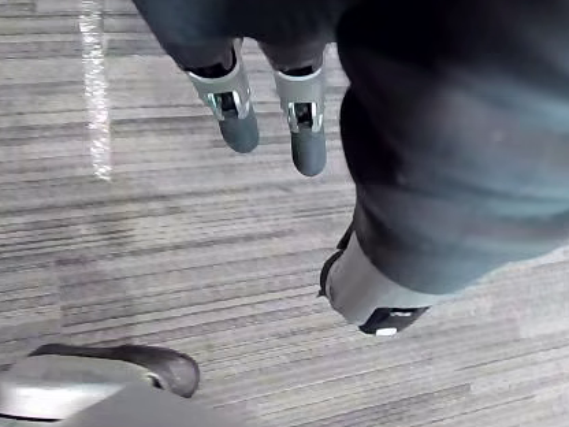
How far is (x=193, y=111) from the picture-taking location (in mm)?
527

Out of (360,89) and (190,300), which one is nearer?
(360,89)

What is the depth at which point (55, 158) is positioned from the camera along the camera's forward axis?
510 millimetres

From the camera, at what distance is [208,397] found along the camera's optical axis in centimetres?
50.1

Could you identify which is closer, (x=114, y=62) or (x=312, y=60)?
(x=312, y=60)

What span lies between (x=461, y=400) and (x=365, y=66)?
0.591 metres

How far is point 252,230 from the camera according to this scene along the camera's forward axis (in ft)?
1.717

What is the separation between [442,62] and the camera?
55 mm

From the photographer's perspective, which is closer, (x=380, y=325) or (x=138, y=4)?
(x=138, y=4)

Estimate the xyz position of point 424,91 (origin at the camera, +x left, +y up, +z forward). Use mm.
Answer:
(-21, 18, 59)

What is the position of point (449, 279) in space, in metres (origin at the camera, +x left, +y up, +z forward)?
(-0.037, -0.015, 0.088)

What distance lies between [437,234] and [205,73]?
9.6 cm

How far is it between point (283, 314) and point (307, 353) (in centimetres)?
5.9

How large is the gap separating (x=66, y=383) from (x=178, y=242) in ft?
0.760

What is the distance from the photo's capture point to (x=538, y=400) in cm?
54.0

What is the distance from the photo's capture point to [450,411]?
528 millimetres

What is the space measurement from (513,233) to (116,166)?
0.502m

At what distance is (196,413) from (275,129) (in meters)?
0.399

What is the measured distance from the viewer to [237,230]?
52.1cm

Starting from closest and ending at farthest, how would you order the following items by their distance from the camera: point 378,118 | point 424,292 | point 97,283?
point 378,118 < point 424,292 < point 97,283

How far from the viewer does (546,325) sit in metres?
0.552

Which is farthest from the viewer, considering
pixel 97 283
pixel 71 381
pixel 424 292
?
pixel 97 283

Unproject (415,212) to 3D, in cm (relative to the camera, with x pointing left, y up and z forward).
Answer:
(-2.5, 0.0, 7.5)
